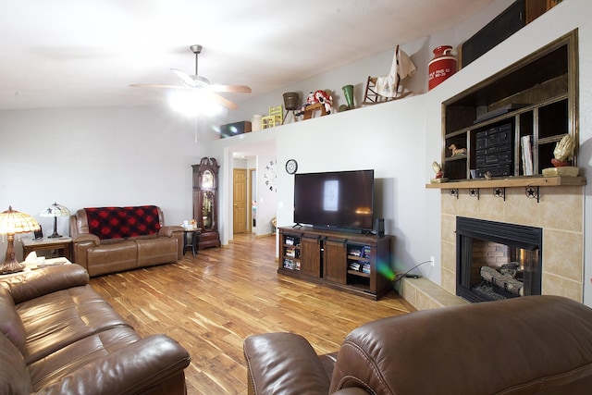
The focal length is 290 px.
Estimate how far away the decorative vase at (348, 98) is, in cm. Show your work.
Opposite edges: (346, 84), (353, 108)
True size ~ 35.0 cm
Size in the image = sqrt((353 - 346)**2 + (108 - 84)**2) = 25 px
Depth = focal length * true size / size in the image = 290 * 35.0 / 25 = 406.0 cm
